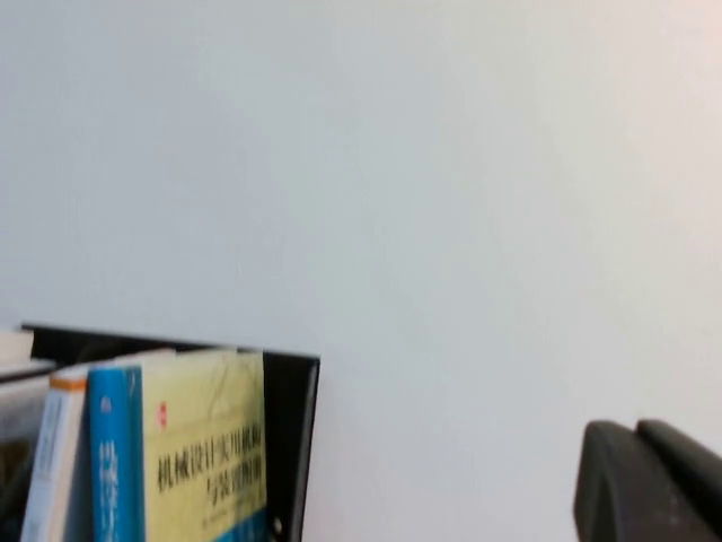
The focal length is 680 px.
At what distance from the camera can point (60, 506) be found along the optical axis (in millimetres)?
342

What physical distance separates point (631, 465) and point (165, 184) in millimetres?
544

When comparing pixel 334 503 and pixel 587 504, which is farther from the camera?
pixel 334 503

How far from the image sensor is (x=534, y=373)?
1.894ft

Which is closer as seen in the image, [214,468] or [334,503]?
[214,468]

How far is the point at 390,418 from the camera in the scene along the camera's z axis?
590 millimetres

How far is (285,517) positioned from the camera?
20.55 inches

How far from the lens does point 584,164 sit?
1.852ft

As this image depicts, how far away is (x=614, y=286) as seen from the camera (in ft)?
1.86

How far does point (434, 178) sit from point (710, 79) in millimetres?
232

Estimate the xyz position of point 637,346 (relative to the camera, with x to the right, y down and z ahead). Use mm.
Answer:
(230, 50, 567)

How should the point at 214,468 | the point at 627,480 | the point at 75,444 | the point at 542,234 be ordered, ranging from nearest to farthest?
the point at 627,480
the point at 75,444
the point at 214,468
the point at 542,234

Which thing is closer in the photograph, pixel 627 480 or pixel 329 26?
pixel 627 480

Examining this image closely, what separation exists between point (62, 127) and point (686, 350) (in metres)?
0.56

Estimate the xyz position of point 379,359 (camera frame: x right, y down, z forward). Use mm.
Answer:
(18, 64, 589)

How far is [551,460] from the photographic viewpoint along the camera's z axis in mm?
578

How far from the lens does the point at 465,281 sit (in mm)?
578

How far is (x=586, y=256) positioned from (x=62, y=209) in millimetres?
449

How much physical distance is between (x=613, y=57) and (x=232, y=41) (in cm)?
31.4

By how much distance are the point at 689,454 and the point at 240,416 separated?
41.1 cm

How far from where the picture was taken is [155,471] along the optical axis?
0.37 m

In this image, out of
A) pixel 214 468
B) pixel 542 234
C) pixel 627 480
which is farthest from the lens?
pixel 542 234

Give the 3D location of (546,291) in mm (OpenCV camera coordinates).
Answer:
(156, 5, 571)
